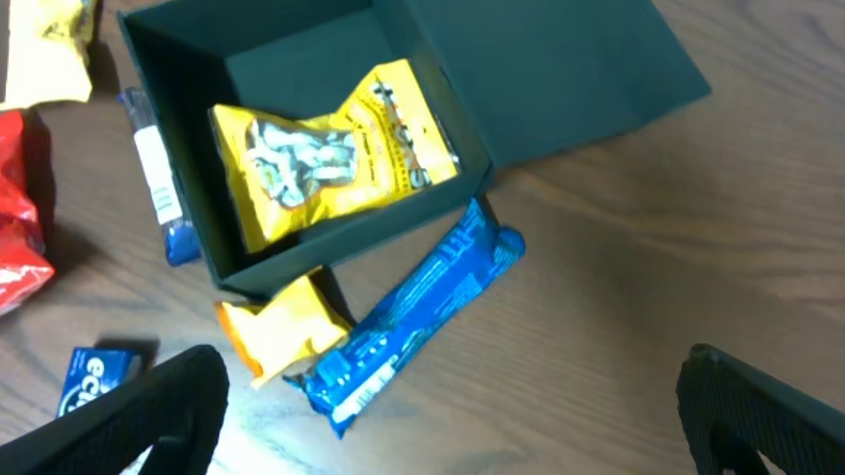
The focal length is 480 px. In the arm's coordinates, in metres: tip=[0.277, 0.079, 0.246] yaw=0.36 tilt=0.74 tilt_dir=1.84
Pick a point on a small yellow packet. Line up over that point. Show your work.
Small yellow packet: at (51, 13)
Going straight down, the gripper lands at: (415, 367)
Offset right in the image ≈ -0.289 m
Offset up in the image ≈ 0.255 m
Image right, in the arm's axes = (cos(yaw), sin(yaw)) = (cos(0.36), sin(0.36)) = (0.936, 0.352)
Image up, in the arm's axes = (-sin(yaw), cos(yaw)) = (-0.352, 0.936)
Move = offset right * image right + offset up * image up = -0.289 * (0.936, 0.352) + 0.255 * (-0.352, 0.936) = (-0.360, 0.137) m
New position = tip + move = (0.277, 0.079) + (-0.360, 0.137) = (-0.083, 0.216) m
Distance to move = sqrt((-0.360)^2 + 0.137^2) = 0.385 m
Lined up already (within 0.02 m)? 0.385 >= 0.02, so no
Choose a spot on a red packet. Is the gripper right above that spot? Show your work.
Red packet: at (16, 268)
Going straight down, the gripper lands at: (415, 367)
Offset right in the image ≈ -0.252 m
Offset up in the image ≈ 0.056 m
Image right, in the arm's axes = (cos(yaw), sin(yaw)) = (cos(0.36), sin(0.36)) = (0.936, 0.352)
Image up, in the arm's axes = (-sin(yaw), cos(yaw)) = (-0.352, 0.936)
Move = offset right * image right + offset up * image up = -0.252 * (0.936, 0.352) + 0.056 * (-0.352, 0.936) = (-0.256, -0.036) m
New position = tip + move = (0.277, 0.079) + (-0.256, -0.036) = (0.021, 0.043) m
Distance to move = sqrt((-0.256)^2 + (-0.036)^2) = 0.259 m
Lined up (within 0.02 m)? 0.259 >= 0.02, so no
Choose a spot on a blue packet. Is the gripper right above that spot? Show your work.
Blue packet: at (481, 247)
Going straight down, the gripper lands at: (415, 367)
Offset right in the image ≈ 0.041 m
Offset up in the image ≈ 0.078 m
Image right, in the arm's axes = (cos(yaw), sin(yaw)) = (cos(0.36), sin(0.36)) = (0.936, 0.352)
Image up, in the arm's axes = (-sin(yaw), cos(yaw)) = (-0.352, 0.936)
Move = offset right * image right + offset up * image up = 0.041 * (0.936, 0.352) + 0.078 * (-0.352, 0.936) = (0.011, 0.087) m
New position = tip + move = (0.277, 0.079) + (0.011, 0.087) = (0.288, 0.166) m
Distance to move = sqrt(0.011^2 + 0.087^2) = 0.088 m
Lined up (within 0.02 m)? 0.088 >= 0.02, so no
